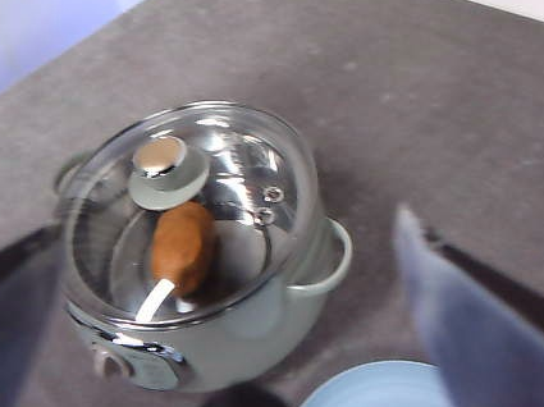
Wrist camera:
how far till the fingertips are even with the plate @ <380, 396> Still 24.6 centimetres.
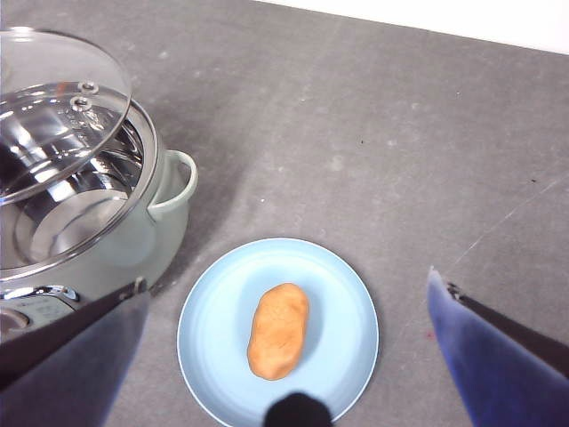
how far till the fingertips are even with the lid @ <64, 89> Still 33.9 centimetres.
